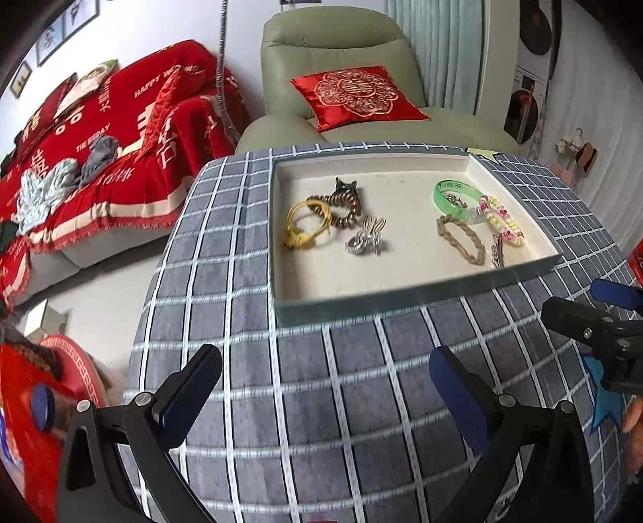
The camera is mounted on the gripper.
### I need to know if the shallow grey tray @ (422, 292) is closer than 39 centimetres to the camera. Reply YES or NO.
YES

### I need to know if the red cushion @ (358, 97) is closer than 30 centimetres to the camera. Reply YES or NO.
NO

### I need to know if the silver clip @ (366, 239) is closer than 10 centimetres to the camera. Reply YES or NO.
NO

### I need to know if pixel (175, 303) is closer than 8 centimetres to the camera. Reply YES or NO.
NO

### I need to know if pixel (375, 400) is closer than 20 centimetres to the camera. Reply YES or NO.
YES

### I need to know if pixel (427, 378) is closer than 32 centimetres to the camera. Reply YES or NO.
YES

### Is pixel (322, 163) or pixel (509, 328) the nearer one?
pixel (509, 328)

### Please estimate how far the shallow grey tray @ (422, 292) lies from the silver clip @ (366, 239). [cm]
8.0

